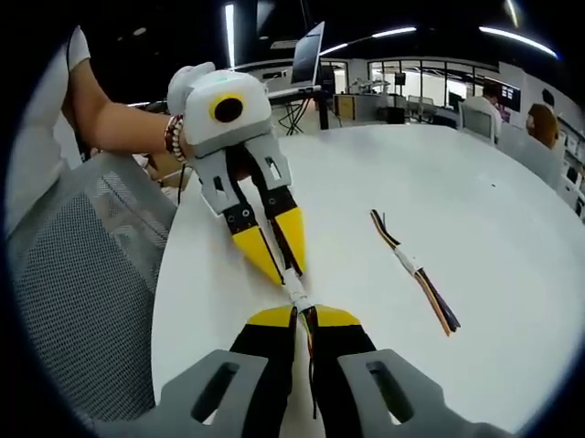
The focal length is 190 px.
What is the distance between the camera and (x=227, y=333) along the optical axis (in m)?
0.127

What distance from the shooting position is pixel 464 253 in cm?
15.2

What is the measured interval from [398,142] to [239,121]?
18.50 inches

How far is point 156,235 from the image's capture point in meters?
0.233

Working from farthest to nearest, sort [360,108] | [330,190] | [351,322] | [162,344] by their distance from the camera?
[360,108], [330,190], [162,344], [351,322]

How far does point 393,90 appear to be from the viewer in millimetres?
3950

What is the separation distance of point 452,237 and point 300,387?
8.38 inches

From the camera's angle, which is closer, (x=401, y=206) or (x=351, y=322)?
(x=351, y=322)

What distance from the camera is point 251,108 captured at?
0.428ft

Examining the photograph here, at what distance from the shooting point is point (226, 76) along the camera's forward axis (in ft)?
0.364

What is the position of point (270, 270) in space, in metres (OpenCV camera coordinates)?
(-0.022, 0.035, 0.137)

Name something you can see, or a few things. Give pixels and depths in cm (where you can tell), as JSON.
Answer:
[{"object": "white joint", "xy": [414, 270], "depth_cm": 14.3}, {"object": "grey mesh chair", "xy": [73, 302]}]

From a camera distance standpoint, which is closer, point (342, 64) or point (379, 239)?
point (379, 239)

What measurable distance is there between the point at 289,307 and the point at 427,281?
0.383 feet

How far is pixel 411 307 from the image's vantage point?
12.6 centimetres

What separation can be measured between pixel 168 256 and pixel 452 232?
350 mm

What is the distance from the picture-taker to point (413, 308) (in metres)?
0.124

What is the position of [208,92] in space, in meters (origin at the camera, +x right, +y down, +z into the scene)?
(-0.066, -0.094, 0.105)
